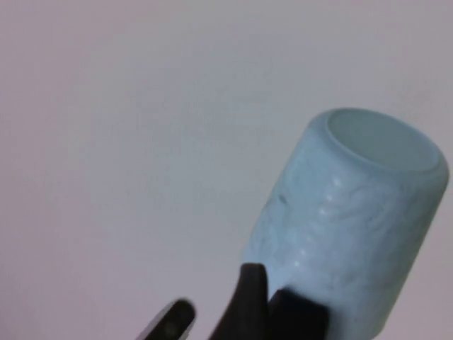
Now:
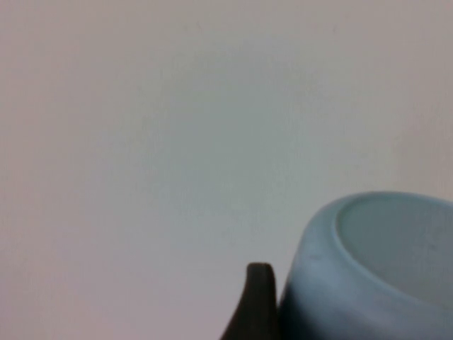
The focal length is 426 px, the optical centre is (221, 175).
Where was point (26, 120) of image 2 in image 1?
out of view
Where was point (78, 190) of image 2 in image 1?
[96, 83]
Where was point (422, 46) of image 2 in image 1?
out of view
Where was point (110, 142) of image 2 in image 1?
[137, 33]
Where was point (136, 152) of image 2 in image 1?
[164, 48]
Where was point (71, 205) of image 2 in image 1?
[88, 97]
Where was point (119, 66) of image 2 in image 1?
out of view
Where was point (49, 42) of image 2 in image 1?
out of view
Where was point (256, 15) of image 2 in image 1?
out of view
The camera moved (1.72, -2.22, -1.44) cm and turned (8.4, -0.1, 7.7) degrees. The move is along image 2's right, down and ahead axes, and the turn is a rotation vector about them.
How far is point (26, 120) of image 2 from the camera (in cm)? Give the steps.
Match in image 1: out of view, so can't triangulate
Depth by eye ≈ 35.6 cm
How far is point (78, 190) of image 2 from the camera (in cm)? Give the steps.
Match in image 1: (96, 83)
Lens distortion: small
With the camera's turn undone = (96, 83) rotated by (-8.4, 0.1, -7.7) degrees = (92, 164)
Shift in y = 164 - 190 = -26 px
Pixels from centre = 164 - 175 = -11 px
Depth = (focal length · move down - pixels from centre · move ahead) / shift = (426 · (-2.22) - (-11) · (-1.44)) / (-26) = (-945.72 - 15.84) / (-26) = -961.56 / (-26) = 37.0 cm
